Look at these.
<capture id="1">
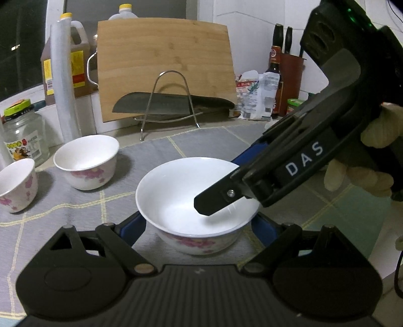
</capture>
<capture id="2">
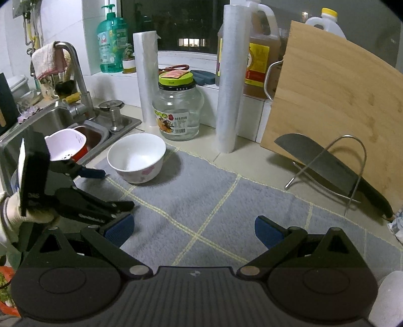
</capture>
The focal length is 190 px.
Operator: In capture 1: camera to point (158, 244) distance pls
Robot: 7.3 inches
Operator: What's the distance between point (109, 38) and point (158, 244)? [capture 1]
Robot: 16.6 inches
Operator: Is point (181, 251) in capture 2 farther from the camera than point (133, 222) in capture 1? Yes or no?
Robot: yes
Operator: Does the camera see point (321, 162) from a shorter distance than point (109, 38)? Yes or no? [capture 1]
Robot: yes
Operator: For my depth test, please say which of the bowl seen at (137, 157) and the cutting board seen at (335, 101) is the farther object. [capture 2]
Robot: the bowl
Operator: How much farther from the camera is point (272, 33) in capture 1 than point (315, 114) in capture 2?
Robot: 10.8 inches
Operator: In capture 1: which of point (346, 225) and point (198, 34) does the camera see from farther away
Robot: point (198, 34)
